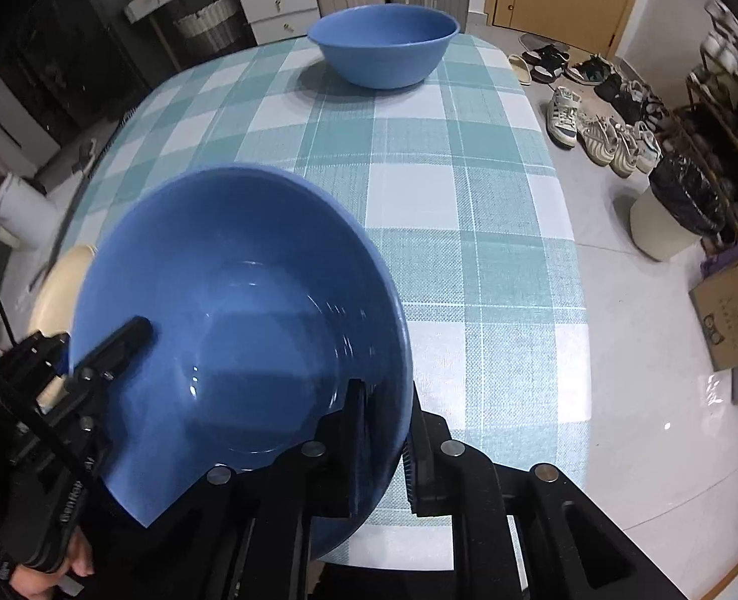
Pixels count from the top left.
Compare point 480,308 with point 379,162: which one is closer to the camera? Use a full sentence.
Between point 480,308 and point 379,162, the lens is nearest to point 480,308.

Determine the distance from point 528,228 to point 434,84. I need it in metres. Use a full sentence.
Taking depth into account, point 528,228 and point 434,84 are 0.22 m apart.

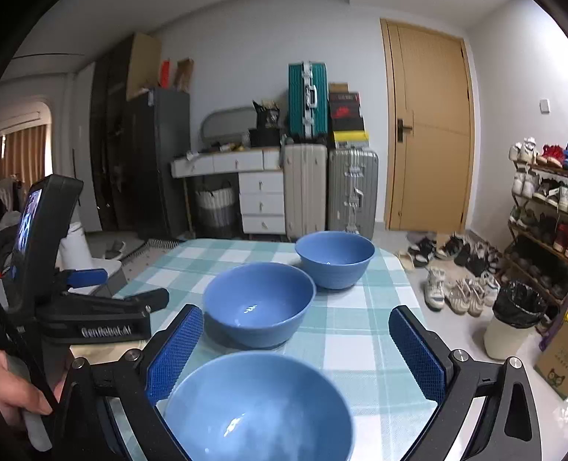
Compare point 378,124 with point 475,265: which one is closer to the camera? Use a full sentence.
Between point 378,124 and point 475,265, the lens is nearest to point 475,265.

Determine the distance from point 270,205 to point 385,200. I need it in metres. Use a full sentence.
Taking depth into account, point 270,205 and point 385,200 are 1.05 m apart.

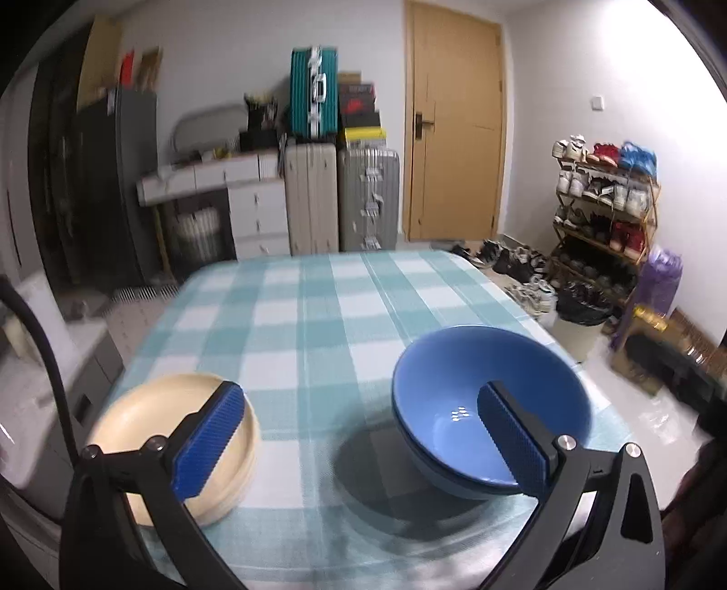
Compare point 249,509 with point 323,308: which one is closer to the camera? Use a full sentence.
Between point 249,509 and point 323,308, the lens is nearest to point 249,509.

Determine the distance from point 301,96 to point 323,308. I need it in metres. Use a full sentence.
Taking depth into account, point 301,96 and point 323,308 are 1.38 m apart.

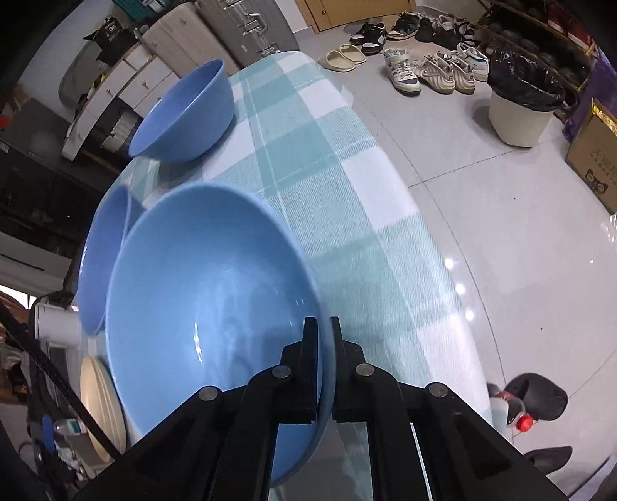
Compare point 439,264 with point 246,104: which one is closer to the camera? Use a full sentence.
Between point 439,264 and point 246,104, the lens is nearest to point 439,264.

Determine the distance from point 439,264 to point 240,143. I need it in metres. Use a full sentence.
Taking depth into account, point 439,264 and point 240,143 are 0.25 m apart.

